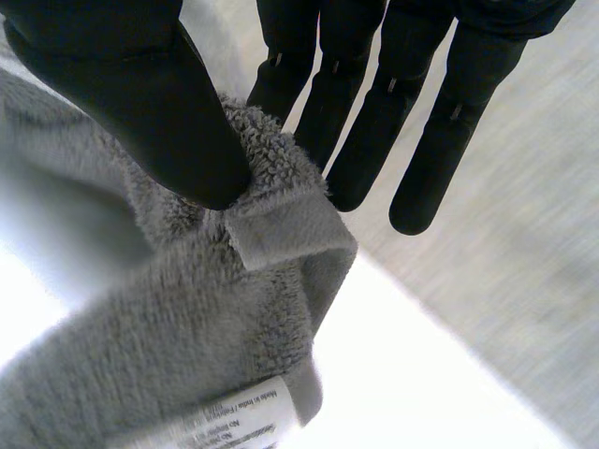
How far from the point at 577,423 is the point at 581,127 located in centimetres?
34.4

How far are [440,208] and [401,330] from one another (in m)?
0.167

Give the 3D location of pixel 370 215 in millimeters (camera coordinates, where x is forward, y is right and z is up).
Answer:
(526, 105, 8)

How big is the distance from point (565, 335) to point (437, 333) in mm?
144

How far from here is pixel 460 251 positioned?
47.5 cm

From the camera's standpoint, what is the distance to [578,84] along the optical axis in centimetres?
41.1

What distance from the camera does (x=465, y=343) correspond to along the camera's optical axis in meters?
0.480

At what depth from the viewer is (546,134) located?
42.7 cm

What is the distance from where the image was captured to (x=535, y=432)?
0.435m

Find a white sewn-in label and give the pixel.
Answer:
(220,422)

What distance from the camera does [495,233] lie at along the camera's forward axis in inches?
18.04

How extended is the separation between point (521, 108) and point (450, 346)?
312mm

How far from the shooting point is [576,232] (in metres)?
0.422

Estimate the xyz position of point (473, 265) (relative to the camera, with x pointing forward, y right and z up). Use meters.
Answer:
(0.471, 0.227, -0.056)

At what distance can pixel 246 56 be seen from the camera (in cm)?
60.5
